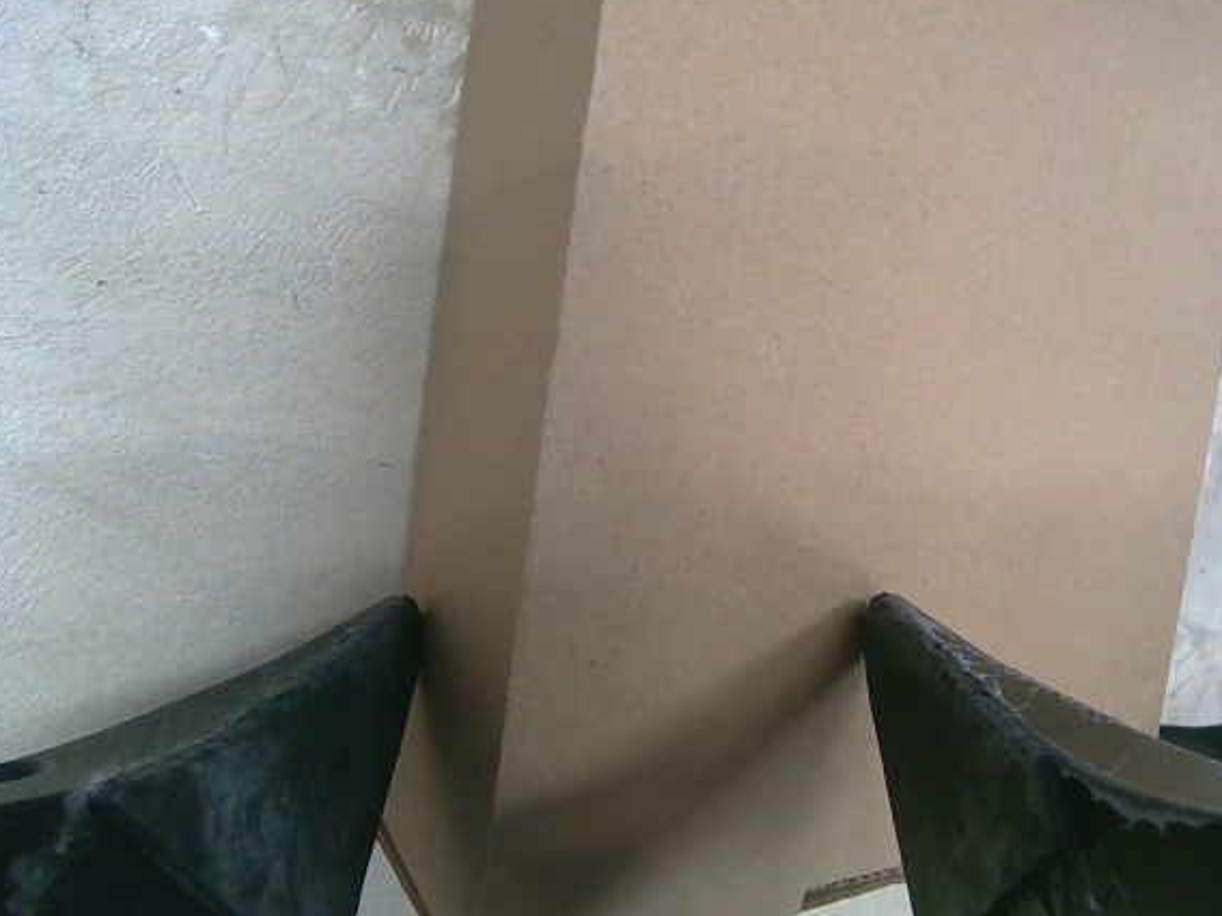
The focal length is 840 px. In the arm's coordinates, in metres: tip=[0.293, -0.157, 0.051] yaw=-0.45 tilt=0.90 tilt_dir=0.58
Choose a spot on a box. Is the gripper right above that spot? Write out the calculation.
Box: at (841, 255)
Spot straight below the gripper: (641, 618)
Error right in the image ≈ 0.021 m
Error up in the image ≈ 0.061 m
Image right, in the arm's axes = (cos(yaw), sin(yaw)) = (cos(-0.45), sin(-0.45)) = (0.900, -0.435)
Image up, in the arm's axes = (-sin(yaw), cos(yaw)) = (0.435, 0.900)
Move = error right * image right + error up * image up = 0.021 * (0.900, -0.435) + 0.061 * (0.435, 0.900) = (0.045, 0.046) m
New position = tip + move = (0.293, -0.157) + (0.045, 0.046) = (0.338, -0.111) m
Length of the move = sqrt(0.045^2 + 0.046^2) = 0.064 m
Lined up (within 0.02 m)? 0.064 >= 0.02, so no
